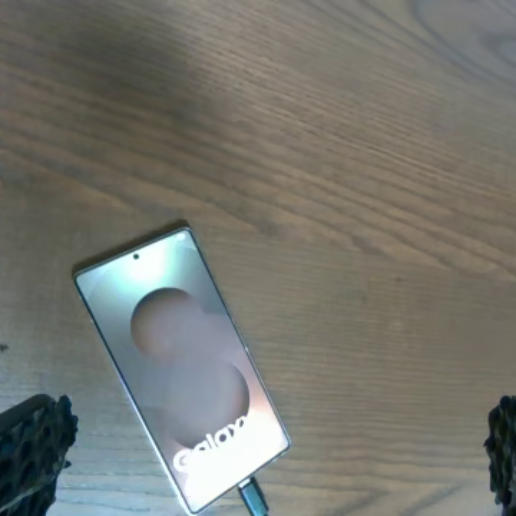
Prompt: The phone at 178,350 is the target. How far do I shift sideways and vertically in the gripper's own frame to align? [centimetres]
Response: Go 6.4 cm to the left and 10.6 cm down.

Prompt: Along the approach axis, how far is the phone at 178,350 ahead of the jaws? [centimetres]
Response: About 16.4 cm, forward only.

